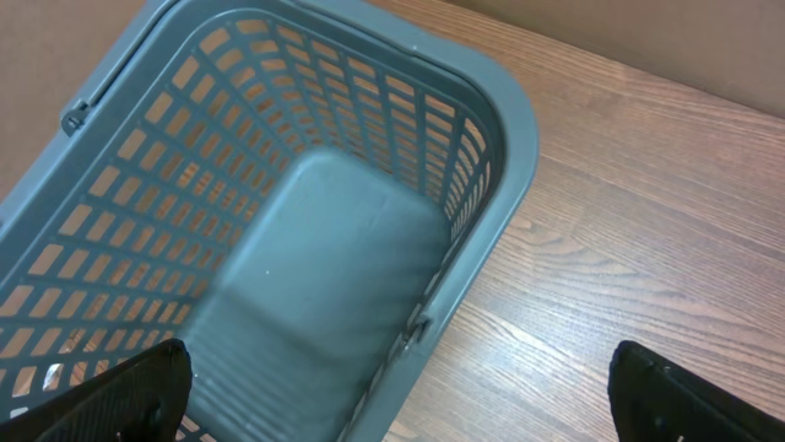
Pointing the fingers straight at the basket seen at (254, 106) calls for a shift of 138 mm left and 3 mm up.
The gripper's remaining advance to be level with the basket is 328 mm.
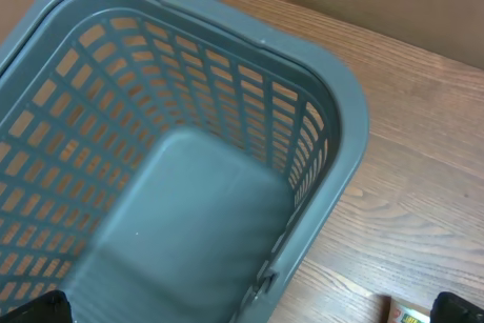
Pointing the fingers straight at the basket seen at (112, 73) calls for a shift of 145 mm left and 24 mm up.
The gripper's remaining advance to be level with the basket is 315 mm.
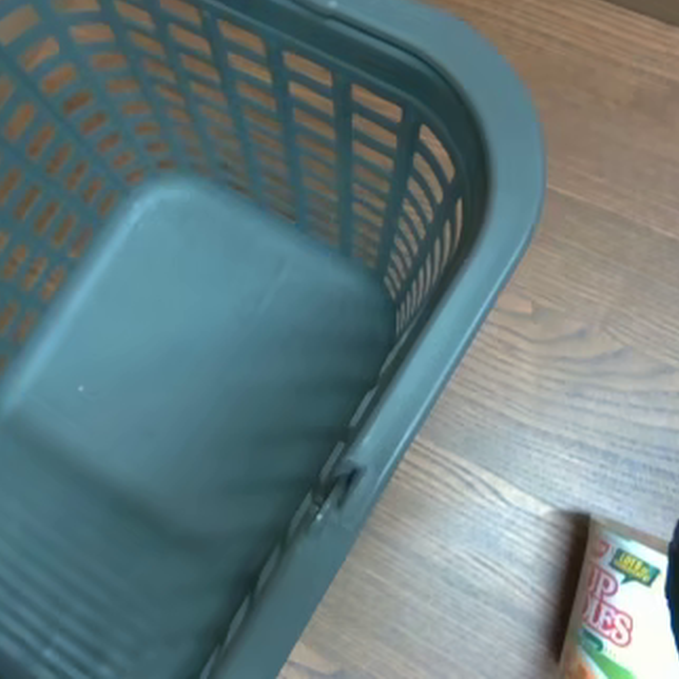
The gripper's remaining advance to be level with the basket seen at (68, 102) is 350 mm.
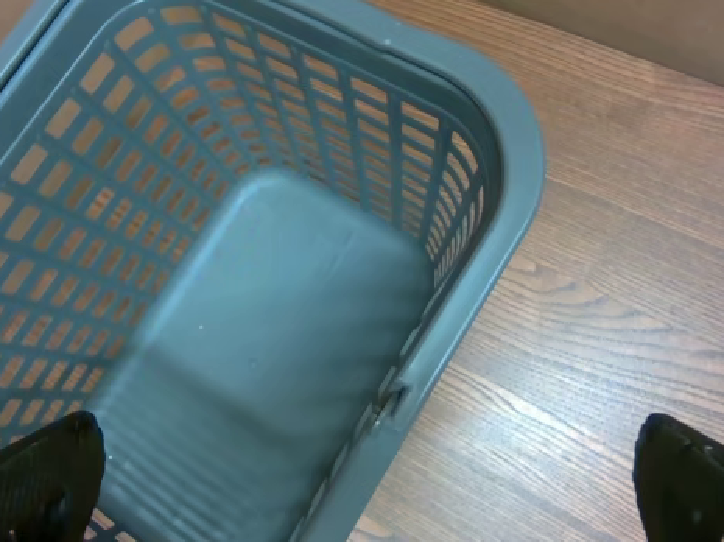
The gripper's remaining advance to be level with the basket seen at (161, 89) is 311 mm.
